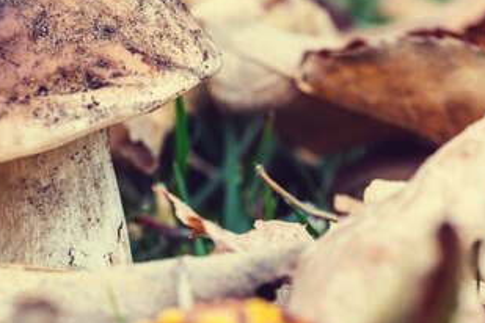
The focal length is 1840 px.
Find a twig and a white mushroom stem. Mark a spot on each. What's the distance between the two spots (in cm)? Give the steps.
Twig: pixel (294, 199), depth: about 41.0 cm
White mushroom stem: pixel (30, 210), depth: about 39.6 cm
Offset in the image plane: about 5.8 cm
Depth offset = 41.0 - 39.6 = 1.4 cm
Distance = sqrt(offset in the image plane^2 + depth offset^2) = sqrt(5.8^2 + 1.4^2) = 6.0 cm
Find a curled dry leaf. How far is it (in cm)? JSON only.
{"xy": [105, 287], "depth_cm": 35.2}
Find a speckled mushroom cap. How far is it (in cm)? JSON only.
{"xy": [7, 66], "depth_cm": 36.6}
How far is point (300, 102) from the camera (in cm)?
47.6
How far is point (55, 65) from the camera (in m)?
0.367
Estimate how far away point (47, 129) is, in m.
0.359
